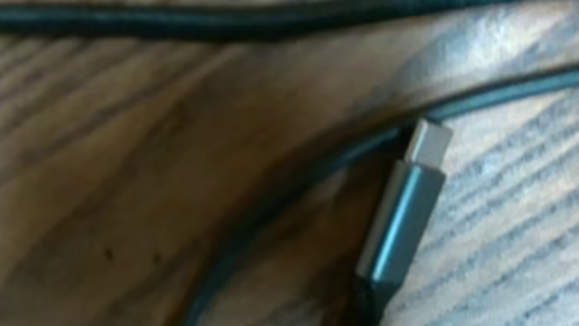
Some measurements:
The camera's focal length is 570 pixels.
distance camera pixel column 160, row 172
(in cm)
10.2 cm
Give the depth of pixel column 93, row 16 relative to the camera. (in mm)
97 mm
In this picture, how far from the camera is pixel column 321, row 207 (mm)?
102 mm
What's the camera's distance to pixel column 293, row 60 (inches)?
3.9 in
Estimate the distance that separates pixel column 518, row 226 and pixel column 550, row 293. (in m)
0.015 m
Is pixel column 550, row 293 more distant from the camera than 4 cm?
Yes
